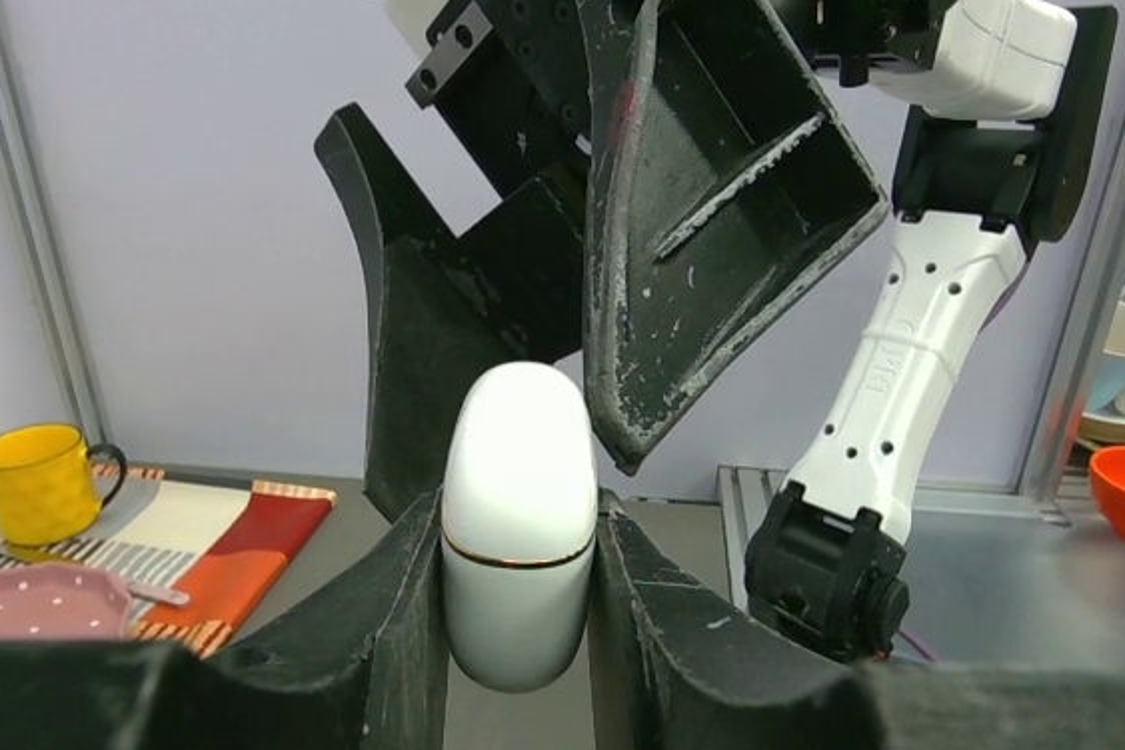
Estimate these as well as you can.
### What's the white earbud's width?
Close to 2.1cm.

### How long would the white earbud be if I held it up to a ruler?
close to 5.1cm

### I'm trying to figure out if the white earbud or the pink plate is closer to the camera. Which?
The white earbud is nearer the lens.

